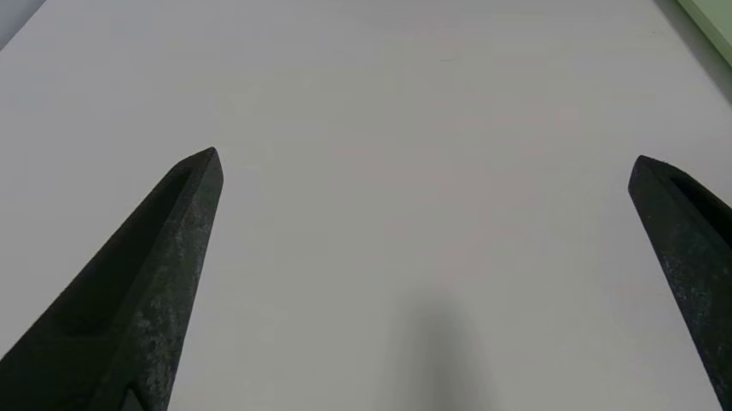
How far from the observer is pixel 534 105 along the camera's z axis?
0.284m

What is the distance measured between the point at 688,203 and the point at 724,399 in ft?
0.113

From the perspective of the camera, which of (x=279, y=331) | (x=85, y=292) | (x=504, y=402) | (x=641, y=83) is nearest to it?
(x=85, y=292)

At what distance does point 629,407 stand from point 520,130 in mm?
139

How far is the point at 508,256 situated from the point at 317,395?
9.1 cm

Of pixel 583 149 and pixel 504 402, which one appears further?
pixel 583 149

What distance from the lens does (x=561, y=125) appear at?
272 mm

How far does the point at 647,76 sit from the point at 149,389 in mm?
299

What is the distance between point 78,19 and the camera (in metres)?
0.384

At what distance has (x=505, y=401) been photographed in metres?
0.182

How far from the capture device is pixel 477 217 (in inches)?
9.28

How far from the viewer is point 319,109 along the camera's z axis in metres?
0.294

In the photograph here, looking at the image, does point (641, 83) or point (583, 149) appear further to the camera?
point (641, 83)

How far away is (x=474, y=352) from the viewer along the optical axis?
0.637ft

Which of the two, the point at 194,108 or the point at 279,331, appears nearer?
the point at 279,331

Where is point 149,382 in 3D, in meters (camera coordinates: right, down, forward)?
(-0.032, 0.026, 0.083)

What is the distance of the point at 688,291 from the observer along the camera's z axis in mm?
100

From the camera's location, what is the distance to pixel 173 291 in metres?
0.094

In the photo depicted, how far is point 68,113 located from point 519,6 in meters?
0.283

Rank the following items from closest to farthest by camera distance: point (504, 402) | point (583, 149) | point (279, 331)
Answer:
1. point (504, 402)
2. point (279, 331)
3. point (583, 149)

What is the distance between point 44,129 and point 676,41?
0.364 m

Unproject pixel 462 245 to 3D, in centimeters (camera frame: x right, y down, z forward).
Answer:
(4.0, 1.6, 22.6)

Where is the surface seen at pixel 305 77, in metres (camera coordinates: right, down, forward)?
(-0.035, -0.074, 0.314)
